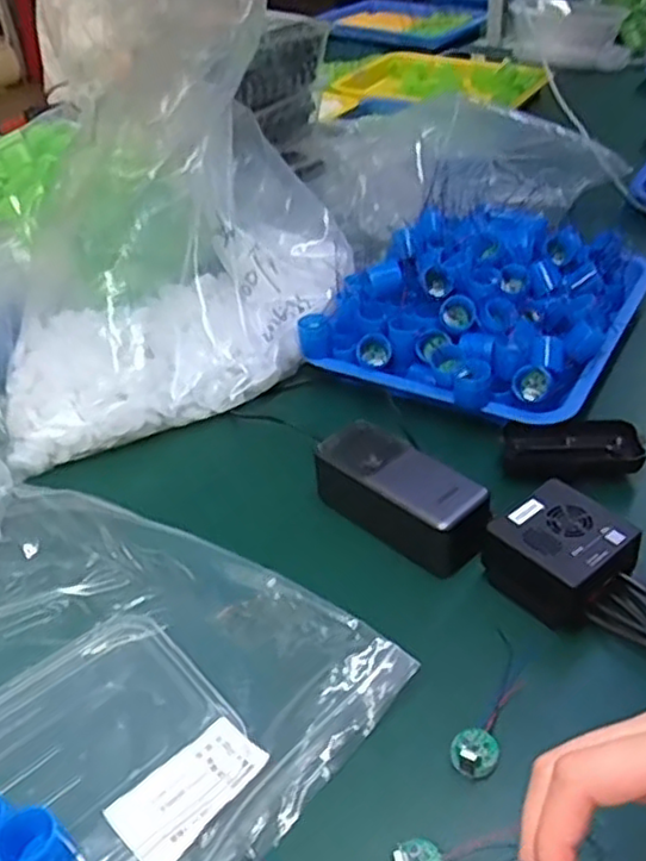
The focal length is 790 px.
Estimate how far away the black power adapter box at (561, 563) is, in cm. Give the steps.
Endpoints: (490, 521), (598, 598)
Real size: about 8.8 cm
Size in pixels = sqrt((598 - 490)^2 + (598 - 521)^2) = 133 px
Distance = focal length * real size / size in pixels = 790 * 8.8 / 133 = 52.3 cm
